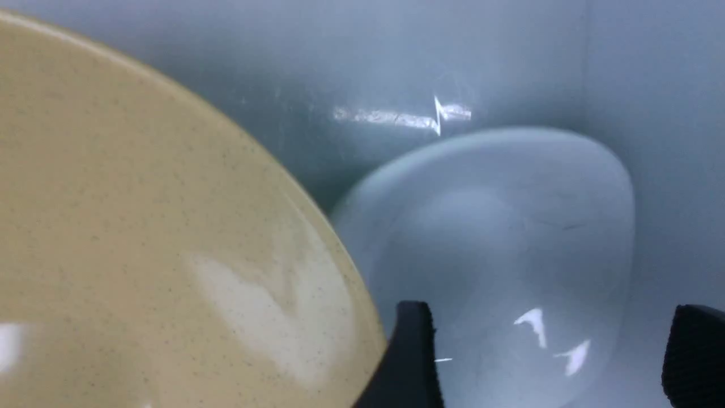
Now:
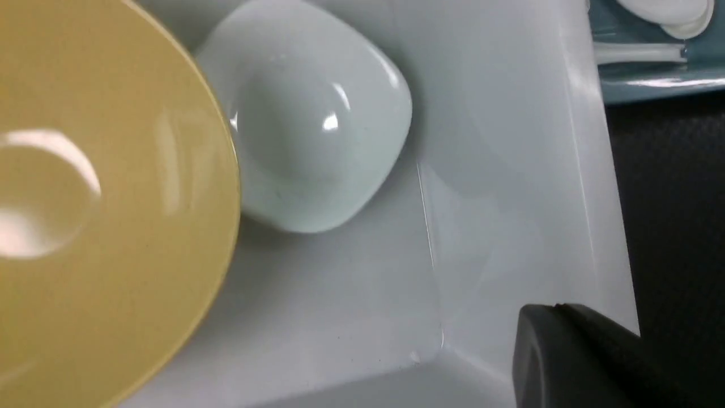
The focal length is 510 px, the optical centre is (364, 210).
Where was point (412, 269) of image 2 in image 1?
out of view
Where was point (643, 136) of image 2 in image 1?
out of view
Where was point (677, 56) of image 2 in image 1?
out of view
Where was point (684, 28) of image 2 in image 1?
out of view
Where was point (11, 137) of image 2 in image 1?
out of view
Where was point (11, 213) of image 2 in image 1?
out of view
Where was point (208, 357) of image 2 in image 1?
out of view
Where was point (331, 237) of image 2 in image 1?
out of view
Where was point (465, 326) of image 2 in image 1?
out of view
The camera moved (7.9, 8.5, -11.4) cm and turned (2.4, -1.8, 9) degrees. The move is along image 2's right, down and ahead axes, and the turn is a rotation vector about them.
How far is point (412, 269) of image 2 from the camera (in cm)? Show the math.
In image 1: out of view, so can't triangulate
Estimated depth: about 34.6 cm
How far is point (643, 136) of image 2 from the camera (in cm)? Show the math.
In image 1: out of view, so can't triangulate
Estimated depth: about 37.5 cm
